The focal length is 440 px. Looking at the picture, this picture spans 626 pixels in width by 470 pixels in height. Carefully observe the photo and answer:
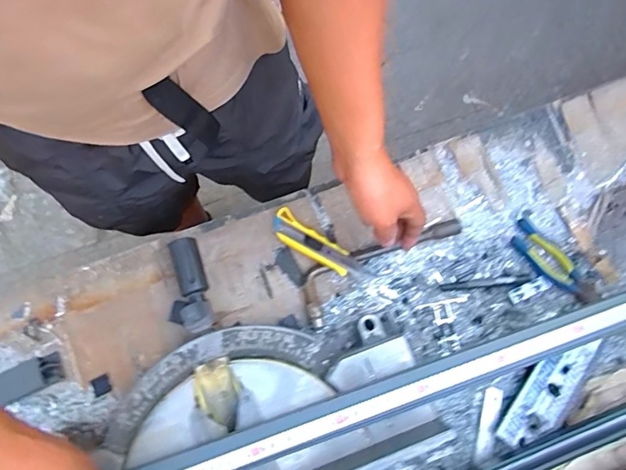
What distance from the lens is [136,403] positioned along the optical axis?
55.9cm

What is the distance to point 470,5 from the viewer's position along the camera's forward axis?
62.86 inches

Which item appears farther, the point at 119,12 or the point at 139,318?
the point at 139,318

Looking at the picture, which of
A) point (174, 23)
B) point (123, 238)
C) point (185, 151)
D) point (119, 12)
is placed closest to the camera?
point (119, 12)

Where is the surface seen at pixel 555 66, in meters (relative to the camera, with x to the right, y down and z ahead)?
(0.785, -0.543, 1.413)

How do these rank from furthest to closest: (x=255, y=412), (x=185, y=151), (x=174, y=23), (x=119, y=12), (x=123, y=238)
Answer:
(x=123, y=238) → (x=185, y=151) → (x=255, y=412) → (x=174, y=23) → (x=119, y=12)

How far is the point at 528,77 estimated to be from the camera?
1432mm

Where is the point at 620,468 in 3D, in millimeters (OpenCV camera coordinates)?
(408, 310, 578)

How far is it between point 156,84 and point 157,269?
12.57 inches

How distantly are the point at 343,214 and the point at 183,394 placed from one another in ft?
1.07

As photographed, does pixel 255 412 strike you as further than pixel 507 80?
No

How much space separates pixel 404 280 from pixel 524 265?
17.9cm

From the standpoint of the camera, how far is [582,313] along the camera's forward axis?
0.54 meters

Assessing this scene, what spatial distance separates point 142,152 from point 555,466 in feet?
2.20

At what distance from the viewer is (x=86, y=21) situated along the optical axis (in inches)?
10.15

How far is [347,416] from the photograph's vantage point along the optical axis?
508 mm

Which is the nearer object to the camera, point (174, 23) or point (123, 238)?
point (174, 23)

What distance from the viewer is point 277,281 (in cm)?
64.2

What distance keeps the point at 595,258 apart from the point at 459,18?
1.27 m

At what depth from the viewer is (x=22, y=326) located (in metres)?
0.64

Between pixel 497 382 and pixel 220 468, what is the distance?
15.20 inches

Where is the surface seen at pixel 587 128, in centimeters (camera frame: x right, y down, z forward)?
(43.0, -16.6, 68.4)

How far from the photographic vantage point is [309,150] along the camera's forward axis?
0.81 meters
